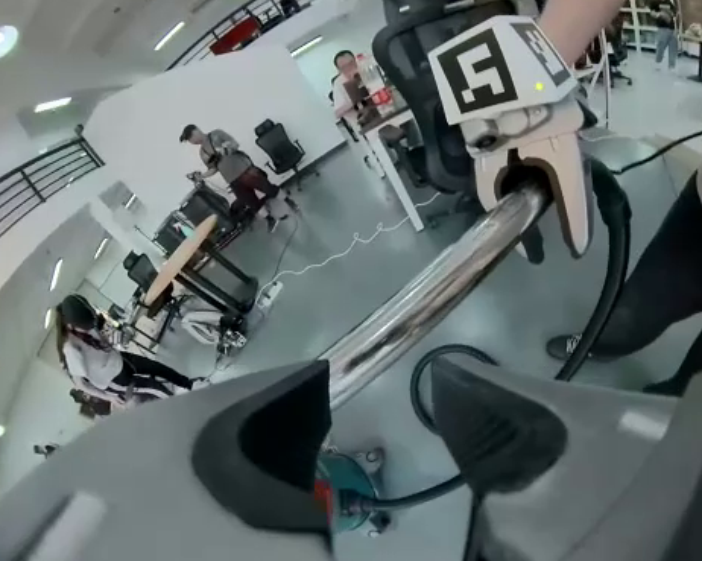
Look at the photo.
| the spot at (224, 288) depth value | 106.9 in |
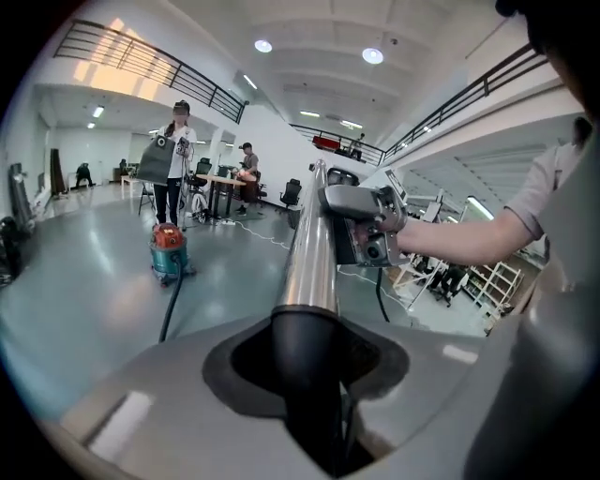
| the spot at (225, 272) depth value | 51.0 in |
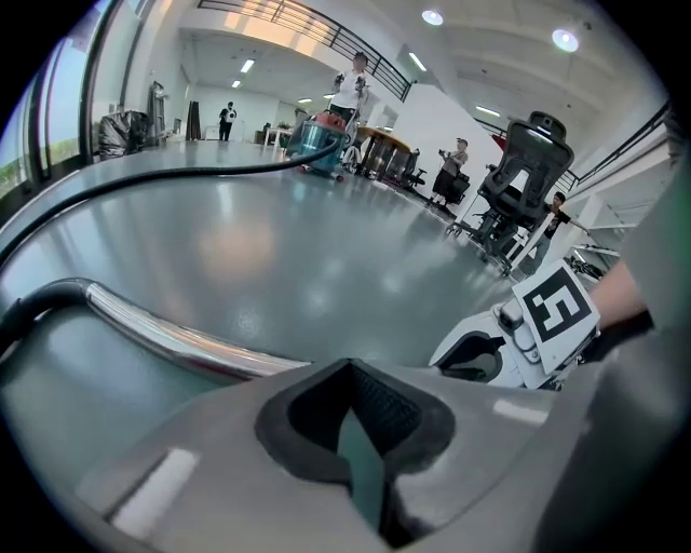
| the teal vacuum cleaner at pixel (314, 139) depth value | 32.2 in |
